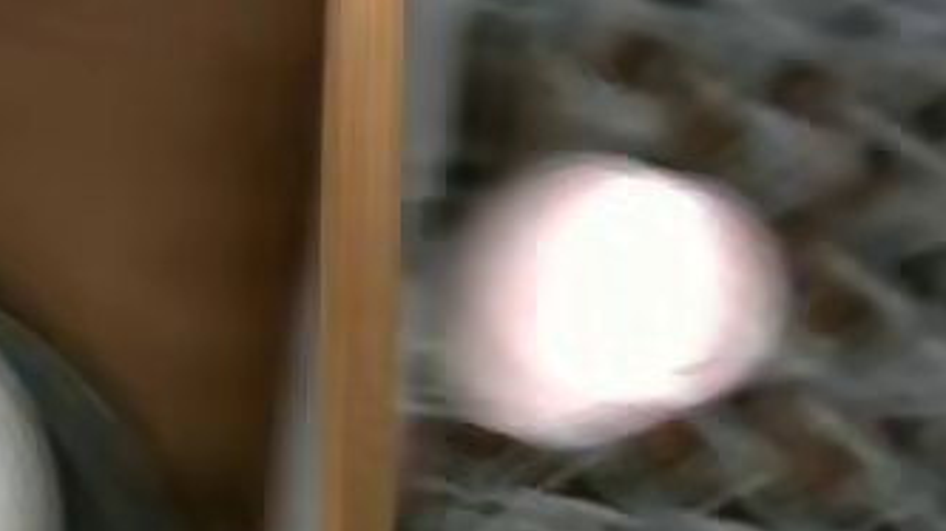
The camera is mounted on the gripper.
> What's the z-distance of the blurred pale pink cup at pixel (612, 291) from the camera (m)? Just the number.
0.312
